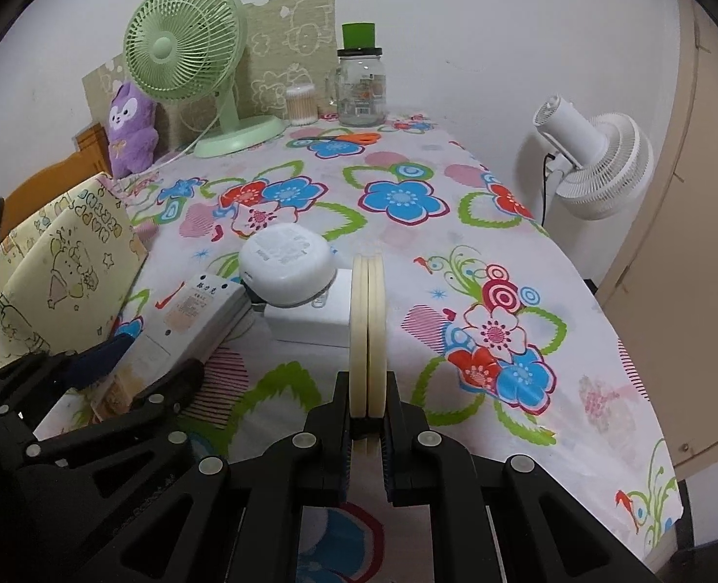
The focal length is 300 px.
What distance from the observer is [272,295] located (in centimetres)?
14.0

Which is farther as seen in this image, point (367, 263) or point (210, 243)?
point (210, 243)

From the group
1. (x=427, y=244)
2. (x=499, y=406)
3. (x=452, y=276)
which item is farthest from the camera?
(x=427, y=244)

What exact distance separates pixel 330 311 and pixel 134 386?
0.382 ft

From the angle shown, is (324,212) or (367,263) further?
(324,212)

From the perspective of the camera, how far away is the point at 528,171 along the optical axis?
65.8 cm

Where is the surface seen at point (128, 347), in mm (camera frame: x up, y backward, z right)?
(-32, -141, -141)

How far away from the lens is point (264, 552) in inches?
1.47

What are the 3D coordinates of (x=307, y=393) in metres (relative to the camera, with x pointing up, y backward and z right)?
(-0.050, -0.141, -0.026)

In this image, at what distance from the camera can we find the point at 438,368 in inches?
5.77

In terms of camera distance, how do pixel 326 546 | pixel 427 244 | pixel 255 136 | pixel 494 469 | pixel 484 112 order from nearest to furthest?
pixel 494 469 < pixel 326 546 < pixel 427 244 < pixel 255 136 < pixel 484 112

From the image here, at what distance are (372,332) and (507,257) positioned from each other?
0.528ft

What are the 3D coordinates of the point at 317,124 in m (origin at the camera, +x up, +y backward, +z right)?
(0.299, -0.473, -0.075)

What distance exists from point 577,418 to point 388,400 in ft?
0.365

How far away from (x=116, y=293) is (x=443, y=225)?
27.1cm

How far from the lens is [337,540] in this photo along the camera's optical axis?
0.299ft

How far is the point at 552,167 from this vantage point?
495 millimetres

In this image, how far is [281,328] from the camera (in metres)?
0.153

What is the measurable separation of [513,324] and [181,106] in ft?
2.280

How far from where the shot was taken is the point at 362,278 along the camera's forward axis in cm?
9.9

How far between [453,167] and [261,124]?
1.111 feet

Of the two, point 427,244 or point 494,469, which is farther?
point 427,244

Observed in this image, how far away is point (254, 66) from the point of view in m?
0.443
